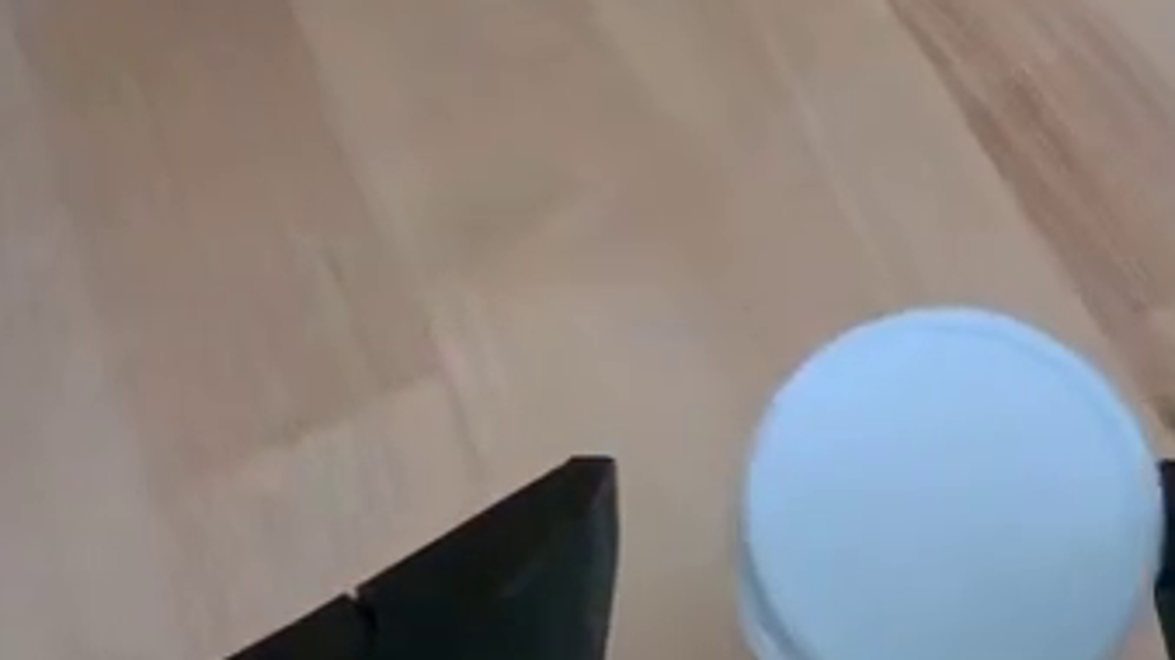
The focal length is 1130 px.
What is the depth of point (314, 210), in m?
0.185
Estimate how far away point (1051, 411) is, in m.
0.096
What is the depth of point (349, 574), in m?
0.163
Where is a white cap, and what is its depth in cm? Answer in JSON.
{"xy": [950, 481], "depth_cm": 9.4}
